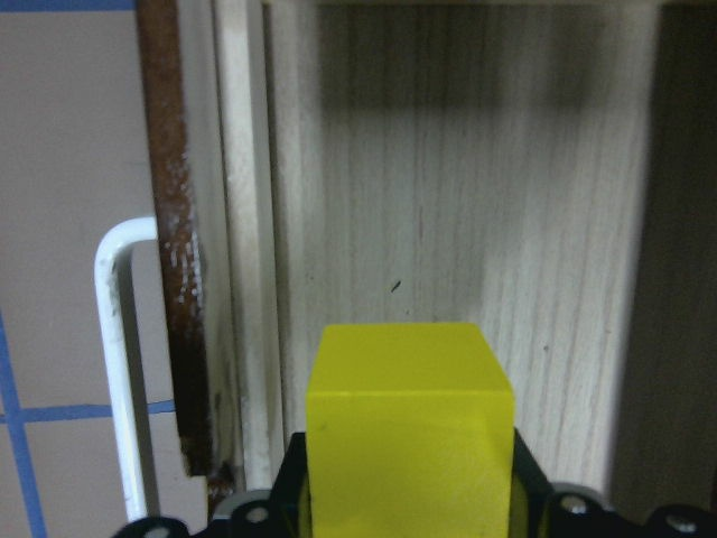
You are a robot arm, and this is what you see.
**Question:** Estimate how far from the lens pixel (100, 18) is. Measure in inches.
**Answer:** Roughly 11.1 in from the viewpoint.

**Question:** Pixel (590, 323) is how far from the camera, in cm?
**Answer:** 22.2 cm from the camera.

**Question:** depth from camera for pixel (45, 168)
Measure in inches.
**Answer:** Approximately 12.0 in.

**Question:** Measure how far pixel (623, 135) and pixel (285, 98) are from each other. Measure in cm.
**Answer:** Best guess: 12.7 cm.

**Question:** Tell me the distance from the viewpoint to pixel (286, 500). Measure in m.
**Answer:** Roughly 0.118 m.

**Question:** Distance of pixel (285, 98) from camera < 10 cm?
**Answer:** No

